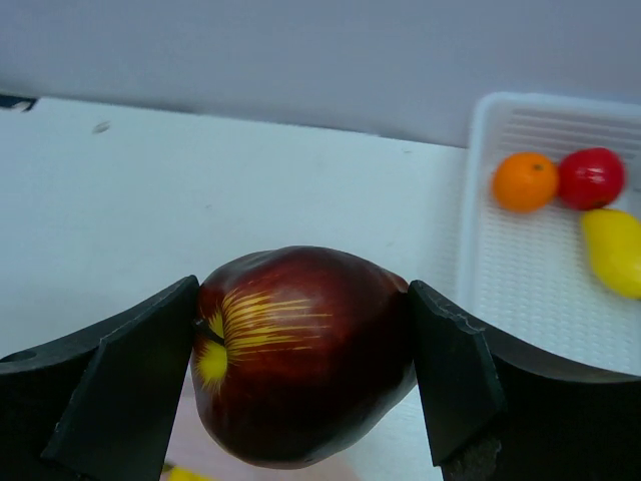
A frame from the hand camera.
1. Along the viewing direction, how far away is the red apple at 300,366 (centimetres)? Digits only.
10.3
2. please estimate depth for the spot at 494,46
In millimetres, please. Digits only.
444
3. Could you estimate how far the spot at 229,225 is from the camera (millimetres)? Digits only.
554
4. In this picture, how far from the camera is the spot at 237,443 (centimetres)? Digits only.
10.8
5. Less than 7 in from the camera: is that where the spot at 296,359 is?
Yes
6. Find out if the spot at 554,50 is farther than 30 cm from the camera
Yes
